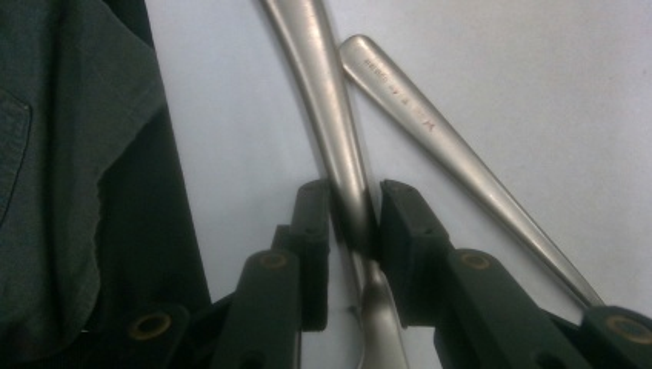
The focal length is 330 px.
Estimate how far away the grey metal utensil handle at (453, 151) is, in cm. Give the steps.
True span ≈ 12.2 cm
Opposite edges: (344, 42), (599, 297)
Span in the image = √((599 - 344)² + (297 - 42)²) = 361 px
Depth = focal length × true span / span in the image = 330 × 12.2 / 361 = 11.2 cm
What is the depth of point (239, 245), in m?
0.113
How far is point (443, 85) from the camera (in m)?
0.109
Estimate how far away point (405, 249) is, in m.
0.076
